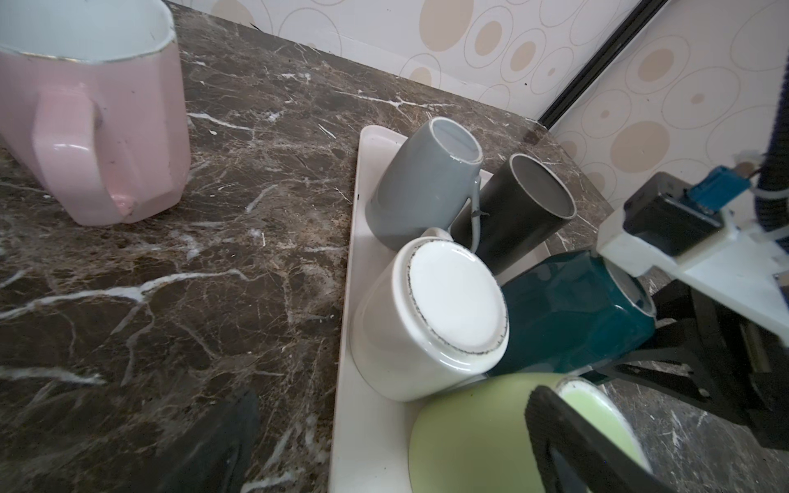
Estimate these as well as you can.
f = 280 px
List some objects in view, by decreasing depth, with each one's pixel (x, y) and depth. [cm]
- black cup: [524, 203], 24.1 cm
- gray mug: [433, 174], 21.4 cm
- dark teal mug: [570, 312], 18.7 cm
- white tray: [372, 431], 18.0 cm
- white mug: [435, 319], 14.6 cm
- light green mug: [475, 438], 13.9 cm

